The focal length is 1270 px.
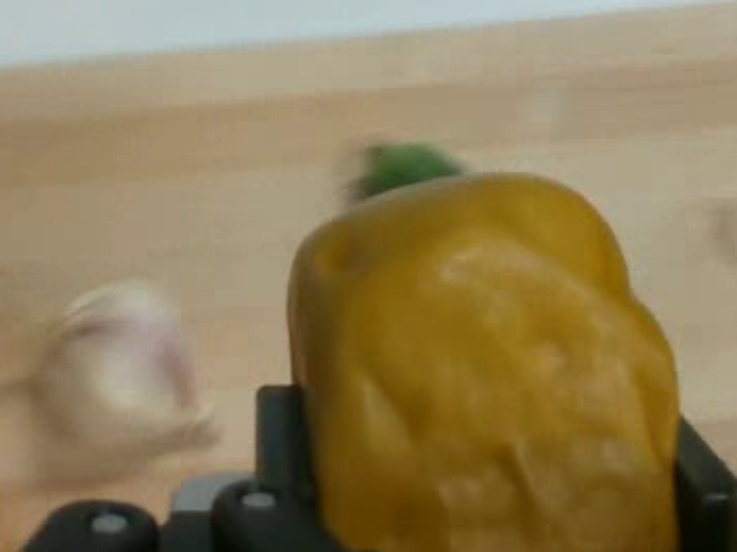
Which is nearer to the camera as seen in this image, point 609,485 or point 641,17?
point 609,485

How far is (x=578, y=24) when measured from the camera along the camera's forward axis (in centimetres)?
43.6

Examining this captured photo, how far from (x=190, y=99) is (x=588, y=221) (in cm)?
27.0

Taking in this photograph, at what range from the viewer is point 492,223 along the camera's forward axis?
159 mm

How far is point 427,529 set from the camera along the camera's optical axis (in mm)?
142

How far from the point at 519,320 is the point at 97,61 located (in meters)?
0.30

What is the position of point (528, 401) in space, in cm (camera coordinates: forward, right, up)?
(14.6, 1.8, -1.4)

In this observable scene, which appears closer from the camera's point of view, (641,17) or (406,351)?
(406,351)

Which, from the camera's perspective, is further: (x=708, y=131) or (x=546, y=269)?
(x=708, y=131)

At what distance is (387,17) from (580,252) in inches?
11.19

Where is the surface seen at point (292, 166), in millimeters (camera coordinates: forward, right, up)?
(415, -25, 36)

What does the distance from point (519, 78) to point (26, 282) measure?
0.18 metres

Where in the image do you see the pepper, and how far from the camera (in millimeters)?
(488, 410), 145 millimeters

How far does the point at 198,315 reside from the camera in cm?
39.8

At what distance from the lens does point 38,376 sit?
0.39 metres

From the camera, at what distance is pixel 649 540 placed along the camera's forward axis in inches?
5.73

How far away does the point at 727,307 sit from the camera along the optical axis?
419 mm

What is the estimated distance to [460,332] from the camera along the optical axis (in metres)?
0.15

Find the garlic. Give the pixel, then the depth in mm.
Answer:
[112, 370], 380 mm
